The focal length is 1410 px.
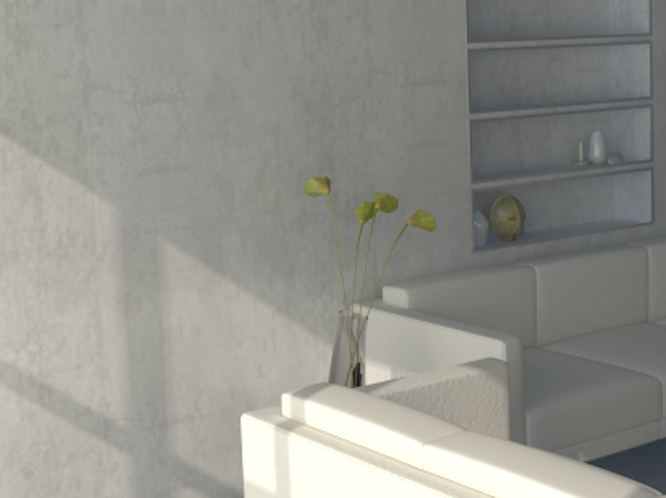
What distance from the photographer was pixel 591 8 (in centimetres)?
555

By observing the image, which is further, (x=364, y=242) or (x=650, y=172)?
(x=650, y=172)

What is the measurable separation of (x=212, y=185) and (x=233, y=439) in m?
0.82

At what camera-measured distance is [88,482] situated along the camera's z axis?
4364 mm

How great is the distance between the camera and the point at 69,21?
13.6 feet

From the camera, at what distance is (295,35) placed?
180 inches

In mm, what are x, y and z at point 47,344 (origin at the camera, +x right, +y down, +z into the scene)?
(-821, 274, 4241)

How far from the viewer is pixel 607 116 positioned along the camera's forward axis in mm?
5663

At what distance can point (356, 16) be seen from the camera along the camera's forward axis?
15.4 feet

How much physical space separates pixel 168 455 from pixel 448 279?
1073 mm

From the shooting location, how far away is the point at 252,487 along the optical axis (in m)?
3.50

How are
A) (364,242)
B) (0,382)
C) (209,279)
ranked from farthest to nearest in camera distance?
(364,242), (209,279), (0,382)

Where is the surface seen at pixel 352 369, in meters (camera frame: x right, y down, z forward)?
(0.06, 0.36, 4.25)

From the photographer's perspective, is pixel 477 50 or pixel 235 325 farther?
pixel 477 50

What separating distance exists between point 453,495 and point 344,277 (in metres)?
2.00

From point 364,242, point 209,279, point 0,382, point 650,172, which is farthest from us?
point 650,172

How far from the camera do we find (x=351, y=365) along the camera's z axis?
14.0 feet

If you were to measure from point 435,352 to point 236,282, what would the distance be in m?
0.68

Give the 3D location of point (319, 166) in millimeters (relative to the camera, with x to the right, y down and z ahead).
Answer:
(-43, -273, 4680)

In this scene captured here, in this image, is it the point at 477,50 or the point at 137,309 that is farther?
the point at 477,50

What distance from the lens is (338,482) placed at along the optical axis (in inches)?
125

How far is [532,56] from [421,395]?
83.3 inches

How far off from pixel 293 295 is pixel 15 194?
3.26ft
